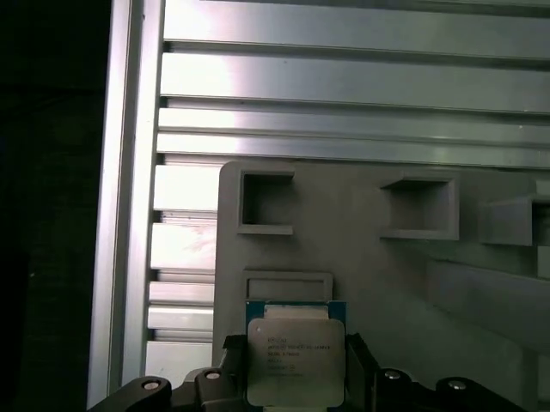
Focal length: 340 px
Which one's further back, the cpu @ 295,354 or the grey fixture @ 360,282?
the grey fixture
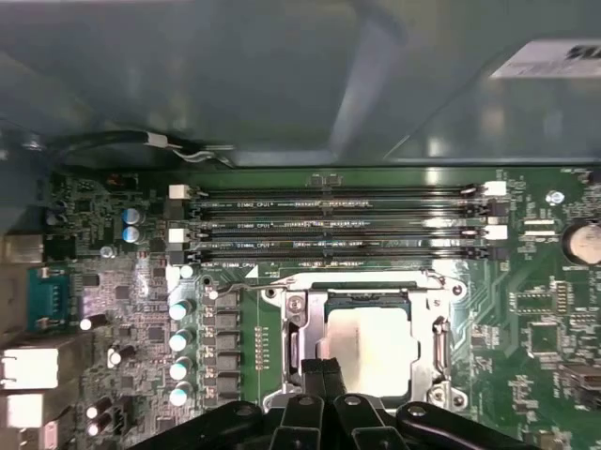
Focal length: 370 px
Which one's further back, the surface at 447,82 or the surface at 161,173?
the surface at 161,173
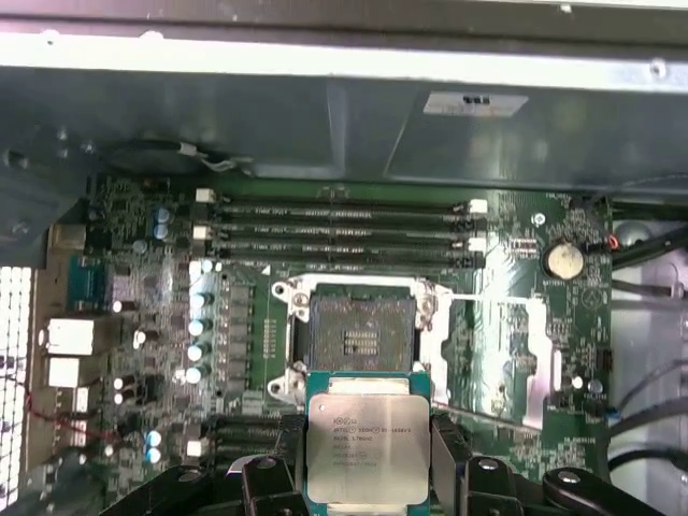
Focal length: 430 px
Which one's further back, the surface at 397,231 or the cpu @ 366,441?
the surface at 397,231
